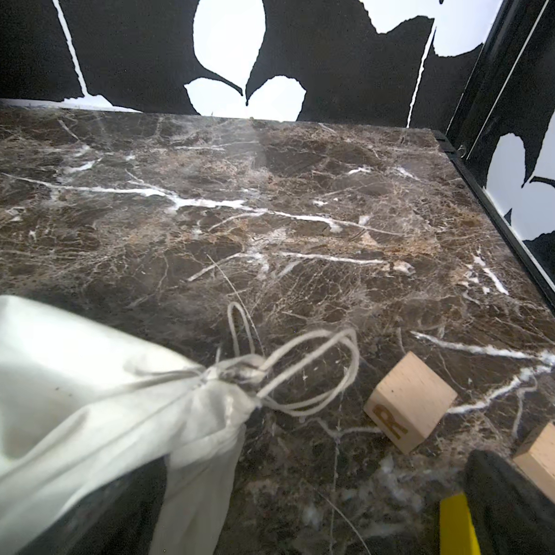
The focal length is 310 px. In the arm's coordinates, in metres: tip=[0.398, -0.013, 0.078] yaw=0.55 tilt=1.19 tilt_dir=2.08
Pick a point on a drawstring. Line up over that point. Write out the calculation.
Drawstring: pixel (248, 366)
Spot straight below the gripper: (299, 502)
Gap right in the picture ≈ -0.031 m
Gap up in the picture ≈ 0.062 m
Picture right, in the arm's axes = (cos(yaw), sin(yaw)) = (cos(0.55), sin(0.55)) = (0.853, 0.523)
Picture up, in the arm's axes = (-sin(yaw), cos(yaw)) = (-0.523, 0.853)
Move = gap right · picture right + gap up · picture up = -0.031 · (0.853, 0.523) + 0.062 · (-0.523, 0.853) = (-0.059, 0.037) m
New position = tip + move = (0.398, -0.013) + (-0.059, 0.037) = (0.339, 0.024) m
Distance to move = √((-0.059)² + 0.037²) = 0.070 m
Lined up before the move (within 0.02 m)? 0.070 ≥ 0.02, so no
